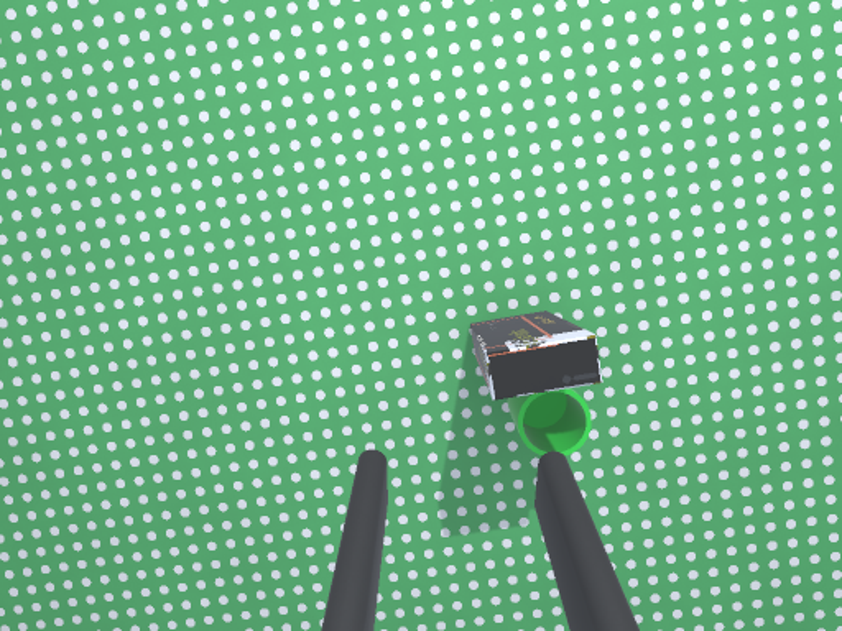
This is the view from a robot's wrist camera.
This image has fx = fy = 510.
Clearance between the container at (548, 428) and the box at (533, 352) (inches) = 0.4
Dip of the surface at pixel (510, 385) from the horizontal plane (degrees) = 0
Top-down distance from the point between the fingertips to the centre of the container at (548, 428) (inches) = 1.7
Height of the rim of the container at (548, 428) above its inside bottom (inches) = 1.3
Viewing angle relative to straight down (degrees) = 7
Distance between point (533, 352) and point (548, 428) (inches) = 3.7
